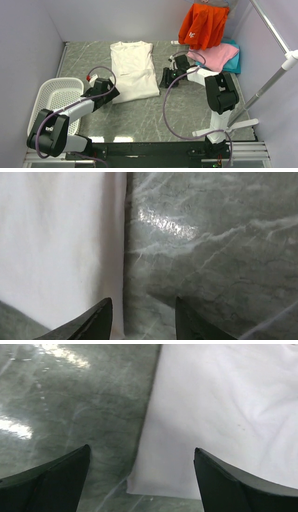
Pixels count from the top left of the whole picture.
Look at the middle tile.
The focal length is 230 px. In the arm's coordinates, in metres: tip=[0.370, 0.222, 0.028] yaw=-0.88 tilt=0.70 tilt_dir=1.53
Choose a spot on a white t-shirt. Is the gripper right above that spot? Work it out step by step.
White t-shirt: at (35, 224)
Where the gripper would land: (153, 295)
Gap right in the image ≈ -0.092 m
Gap up in the image ≈ 0.042 m
Image right, in the arm's axes = (cos(yaw), sin(yaw)) = (cos(-0.88), sin(-0.88)) = (0.637, -0.771)
Image up, in the arm's axes = (-sin(yaw), cos(yaw)) = (0.771, 0.637)
Move = gap right × image right + gap up × image up = -0.092 × (0.637, -0.771) + 0.042 × (0.771, 0.637) = (-0.026, 0.098) m
New position = tip + move = (0.370, 0.222) + (-0.026, 0.098) = (0.344, 0.320) m
Distance to move = √((-0.026)² + 0.098²) = 0.101 m
Lined up (within 0.02 m)? 0.101 ≥ 0.02, so no
